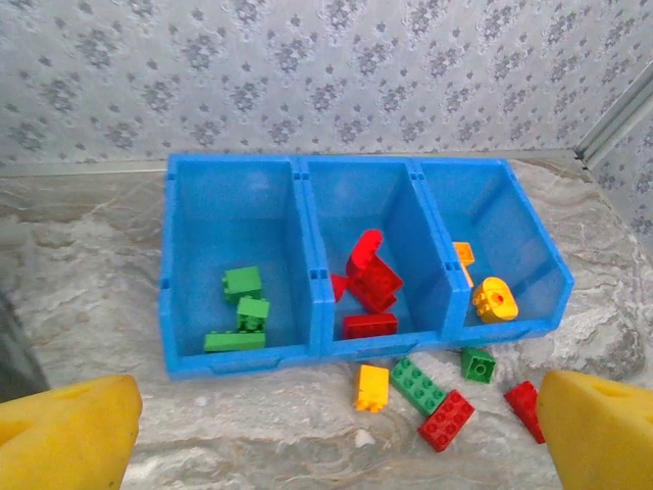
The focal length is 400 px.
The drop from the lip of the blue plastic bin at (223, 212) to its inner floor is 0.110 m.
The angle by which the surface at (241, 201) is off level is 87°.
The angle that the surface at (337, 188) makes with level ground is 87°.
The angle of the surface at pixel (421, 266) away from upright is 2°.
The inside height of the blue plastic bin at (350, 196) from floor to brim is 0.109 m.
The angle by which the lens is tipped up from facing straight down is 36°.
